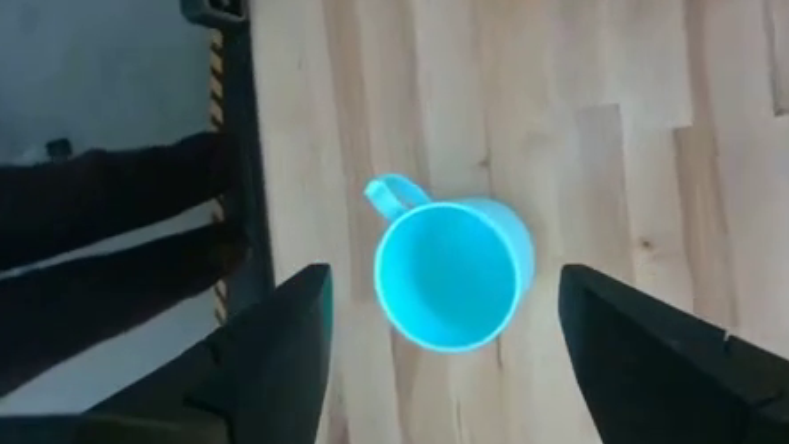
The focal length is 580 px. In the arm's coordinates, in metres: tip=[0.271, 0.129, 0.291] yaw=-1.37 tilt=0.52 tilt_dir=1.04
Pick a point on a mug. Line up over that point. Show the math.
Mug: at (452, 272)
Where the gripper would land: (599, 209)
Error right in the image ≈ -0.098 m
Error up in the image ≈ -0.046 m
Image right, in the arm's axes = (cos(yaw), sin(yaw)) = (cos(-1.37), sin(-1.37)) = (0.199, -0.980)
Image up, in the arm's axes = (-sin(yaw), cos(yaw)) = (0.980, 0.199)
Move = error right × image right + error up × image up = -0.098 × (0.199, -0.980) + (-0.046) × (0.980, 0.199) = (-0.065, 0.087) m
Goal = tip + move = (0.271, 0.129) + (-0.065, 0.087) = (0.206, 0.216) m
Length of the move = √((-0.065)² + 0.087²) = 0.109 m
Lined up to begin with (within 0.02 m)? 0.109 ≥ 0.02, so no
